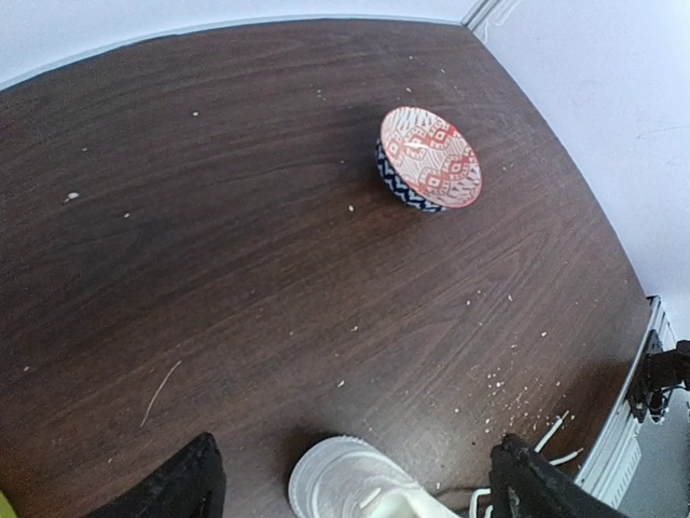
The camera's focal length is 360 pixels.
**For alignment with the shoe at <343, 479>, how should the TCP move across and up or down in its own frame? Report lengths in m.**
0.009 metres left and 0.111 metres down

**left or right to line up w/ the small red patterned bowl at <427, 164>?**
right

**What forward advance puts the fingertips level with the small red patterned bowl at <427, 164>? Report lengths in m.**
0.335 metres

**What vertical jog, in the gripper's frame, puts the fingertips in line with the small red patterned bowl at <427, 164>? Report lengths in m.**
0.034 metres up

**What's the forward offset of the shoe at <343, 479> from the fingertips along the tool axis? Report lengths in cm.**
6.4 centimetres

